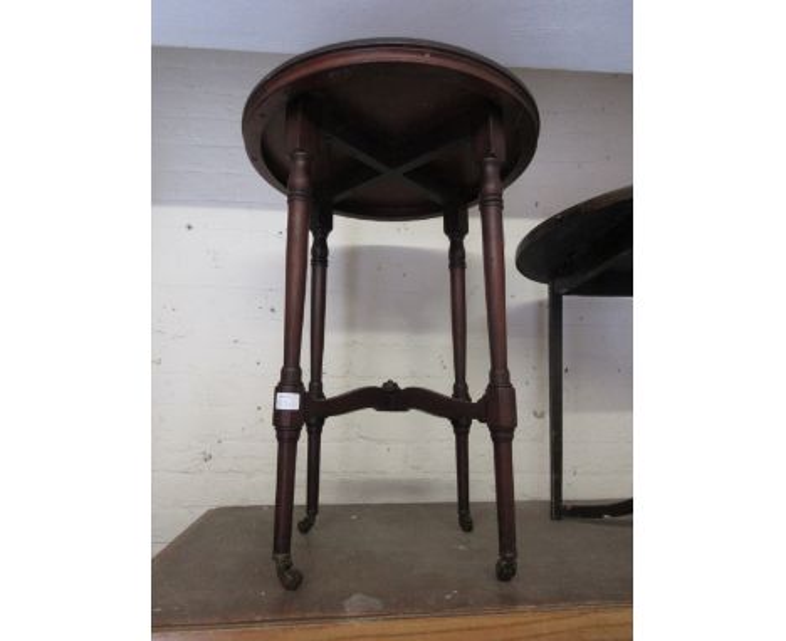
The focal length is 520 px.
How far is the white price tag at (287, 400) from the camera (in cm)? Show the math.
Opposite edges: (275, 401), (300, 401)
Actual span ≈ 3.4 cm
Apparent span = 300 - 275 = 25 px
Distance = focal length × actual span / apparent span = 520 × 3.4 / 25 = 70.7 cm
